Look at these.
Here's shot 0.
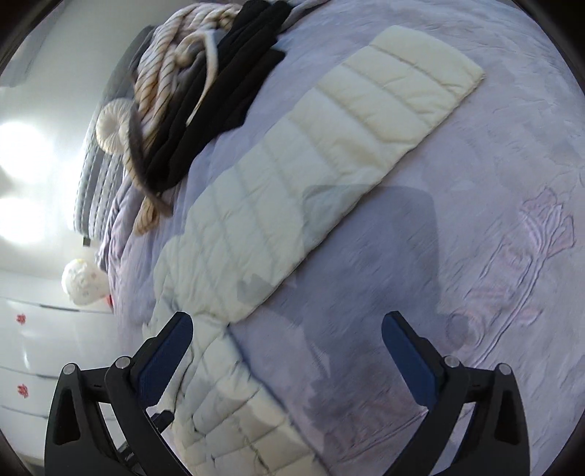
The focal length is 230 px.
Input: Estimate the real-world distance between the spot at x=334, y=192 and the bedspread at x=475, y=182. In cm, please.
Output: 10.4
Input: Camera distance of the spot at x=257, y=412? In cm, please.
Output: 17.8
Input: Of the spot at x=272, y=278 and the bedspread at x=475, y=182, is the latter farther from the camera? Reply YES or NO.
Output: NO
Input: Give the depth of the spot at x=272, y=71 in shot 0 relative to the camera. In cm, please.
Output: 27.0
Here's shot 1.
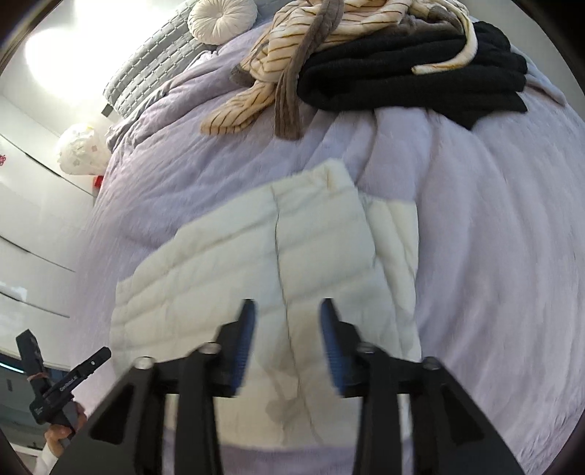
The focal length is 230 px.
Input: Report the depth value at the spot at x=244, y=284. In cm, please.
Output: 17.6
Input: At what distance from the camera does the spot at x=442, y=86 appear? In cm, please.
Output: 16.6
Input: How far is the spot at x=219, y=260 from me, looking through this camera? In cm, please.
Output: 19.7
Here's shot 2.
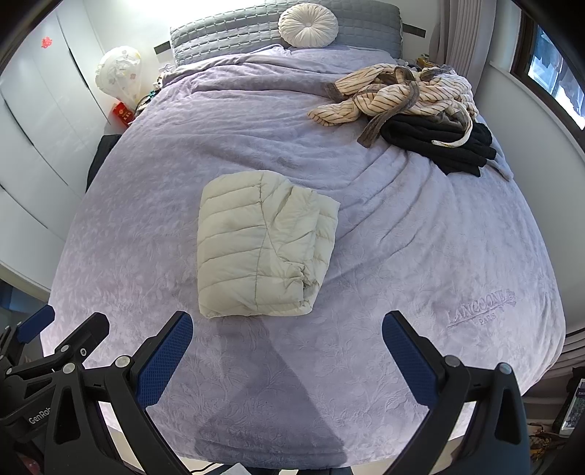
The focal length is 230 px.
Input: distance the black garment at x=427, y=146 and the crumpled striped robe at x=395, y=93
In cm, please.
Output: 16.6
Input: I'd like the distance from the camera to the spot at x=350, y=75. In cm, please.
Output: 60.6
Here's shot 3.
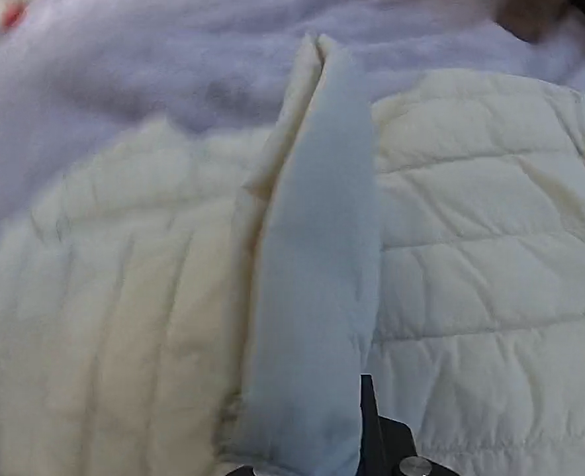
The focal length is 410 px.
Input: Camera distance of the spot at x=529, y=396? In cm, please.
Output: 12.3
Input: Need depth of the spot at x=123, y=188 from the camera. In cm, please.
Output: 25.5
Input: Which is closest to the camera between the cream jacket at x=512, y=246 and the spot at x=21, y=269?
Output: cream jacket at x=512, y=246
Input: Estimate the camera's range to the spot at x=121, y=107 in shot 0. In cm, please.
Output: 80.9
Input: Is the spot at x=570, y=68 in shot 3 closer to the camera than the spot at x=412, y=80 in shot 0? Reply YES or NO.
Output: NO
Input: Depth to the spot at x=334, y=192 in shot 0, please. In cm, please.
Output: 16.0
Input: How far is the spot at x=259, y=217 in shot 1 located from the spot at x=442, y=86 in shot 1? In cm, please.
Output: 27.1
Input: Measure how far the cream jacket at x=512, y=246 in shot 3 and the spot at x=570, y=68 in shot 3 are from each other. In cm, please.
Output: 18.9
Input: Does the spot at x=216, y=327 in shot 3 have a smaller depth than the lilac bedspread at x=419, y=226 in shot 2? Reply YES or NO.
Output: YES
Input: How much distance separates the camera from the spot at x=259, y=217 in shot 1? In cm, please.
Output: 20.1
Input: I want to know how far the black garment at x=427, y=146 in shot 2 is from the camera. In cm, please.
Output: 45.3
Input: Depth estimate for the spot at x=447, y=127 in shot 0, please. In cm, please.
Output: 11.2
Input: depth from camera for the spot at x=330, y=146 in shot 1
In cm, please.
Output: 25.5
